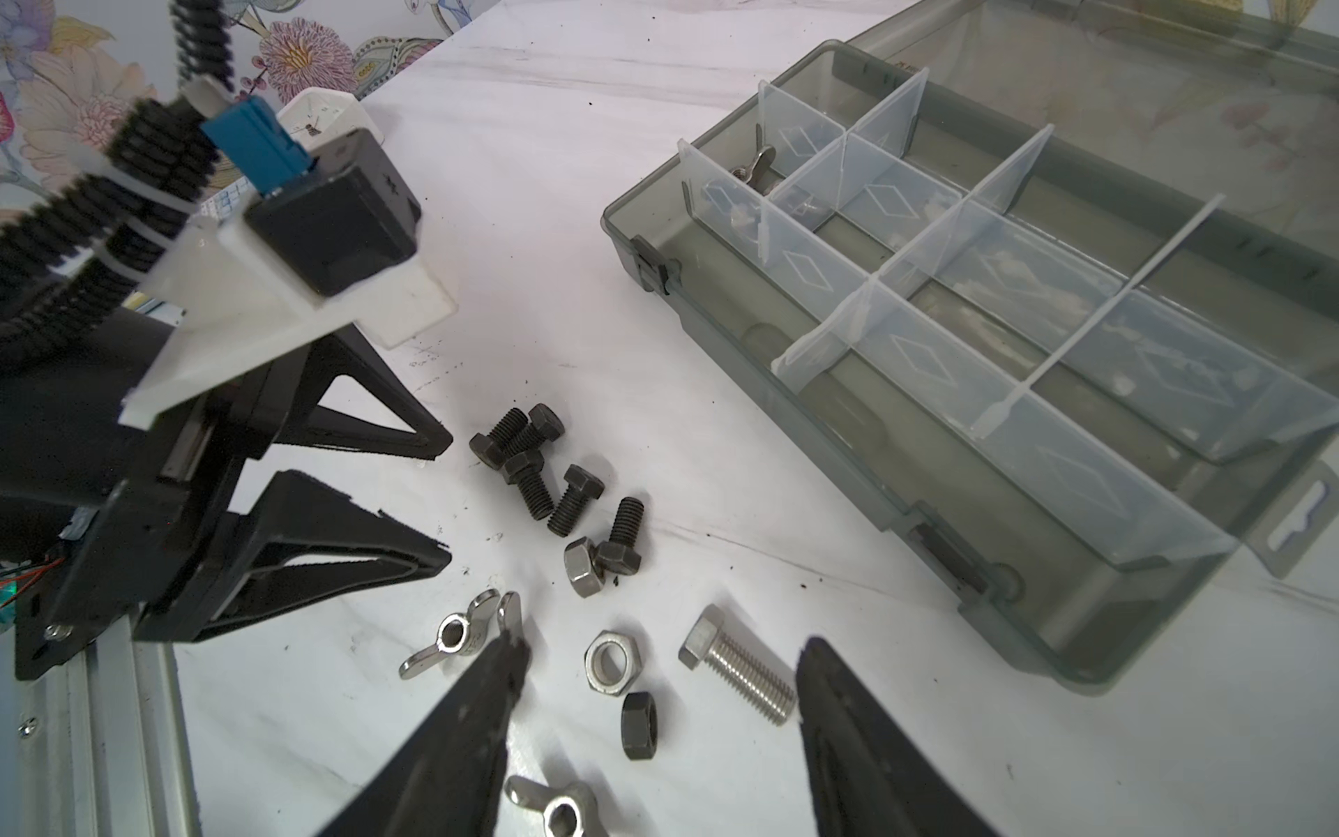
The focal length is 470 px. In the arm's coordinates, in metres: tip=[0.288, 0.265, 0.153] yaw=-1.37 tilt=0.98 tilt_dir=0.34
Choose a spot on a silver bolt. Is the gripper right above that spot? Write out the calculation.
Silver bolt: at (708, 643)
Spot straight below the gripper: (705, 663)
Error right in the picture ≈ 0.001 m
Error up in the picture ≈ 0.007 m
Picture right, in the arm's axes = (cos(yaw), sin(yaw)) = (cos(-1.37), sin(-1.37)) = (0.199, -0.980)
Picture up, in the arm's axes = (-sin(yaw), cos(yaw)) = (0.980, 0.199)
Move = error right · picture right + error up · picture up = 0.001 · (0.199, -0.980) + 0.007 · (0.980, 0.199) = (0.007, 0.000) m
Target = tip + move = (0.288, 0.265) + (0.007, 0.000) = (0.295, 0.265) m
Distance to move = √(0.007² + 0.000²) = 0.007 m
Lined up (within 0.02 m)? 0.007 < 0.02, so yes
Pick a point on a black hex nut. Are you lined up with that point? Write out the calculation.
Black hex nut: at (639, 704)
Spot straight below the gripper: (705, 663)
Error right in the picture ≈ -0.030 m
Error up in the picture ≈ -0.014 m
Picture right, in the arm's axes = (cos(yaw), sin(yaw)) = (cos(-1.37), sin(-1.37)) = (0.199, -0.980)
Picture up, in the arm's axes = (-sin(yaw), cos(yaw)) = (0.980, 0.199)
Move = error right · picture right + error up · picture up = -0.030 · (0.199, -0.980) + (-0.014) · (0.980, 0.199) = (-0.020, 0.027) m
Target = tip + move = (0.288, 0.265) + (-0.020, 0.027) = (0.268, 0.292) m
Distance to move = √((-0.020)² + 0.027²) = 0.034 m
Lined up (within 0.02 m)? 0.034 ≥ 0.02, so no
